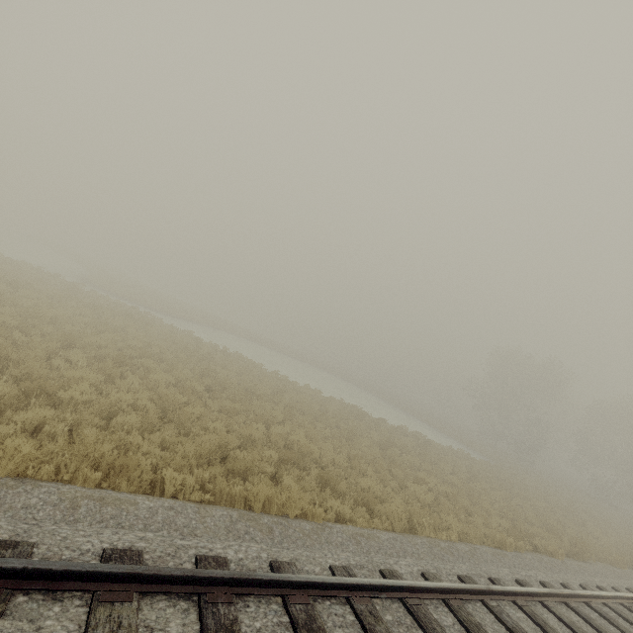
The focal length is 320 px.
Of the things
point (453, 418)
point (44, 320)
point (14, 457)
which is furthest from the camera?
point (453, 418)

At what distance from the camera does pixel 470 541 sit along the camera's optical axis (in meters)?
9.45

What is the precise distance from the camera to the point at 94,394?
8.11 meters

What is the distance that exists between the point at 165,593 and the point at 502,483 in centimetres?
2253

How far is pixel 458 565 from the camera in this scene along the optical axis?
7.08 meters

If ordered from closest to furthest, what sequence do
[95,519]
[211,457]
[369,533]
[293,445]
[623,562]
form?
[95,519]
[369,533]
[211,457]
[293,445]
[623,562]

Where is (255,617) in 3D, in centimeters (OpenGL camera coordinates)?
(-70, -346, -364)

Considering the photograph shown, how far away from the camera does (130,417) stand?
7387 millimetres

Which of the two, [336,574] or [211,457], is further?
[211,457]

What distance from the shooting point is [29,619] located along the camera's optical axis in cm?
271

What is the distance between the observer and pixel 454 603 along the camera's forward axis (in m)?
5.39

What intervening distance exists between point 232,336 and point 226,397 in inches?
1155

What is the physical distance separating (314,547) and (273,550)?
1.04 metres

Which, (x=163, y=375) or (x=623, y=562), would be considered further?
(x=623, y=562)

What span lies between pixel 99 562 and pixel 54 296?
1718 centimetres

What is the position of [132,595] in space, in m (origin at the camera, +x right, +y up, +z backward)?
(-1.87, -2.83, -3.21)

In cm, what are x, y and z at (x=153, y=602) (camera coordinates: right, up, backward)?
(-170, -299, -330)

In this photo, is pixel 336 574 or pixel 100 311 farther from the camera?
pixel 100 311

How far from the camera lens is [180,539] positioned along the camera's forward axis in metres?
4.34

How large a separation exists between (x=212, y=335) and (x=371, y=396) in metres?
23.9
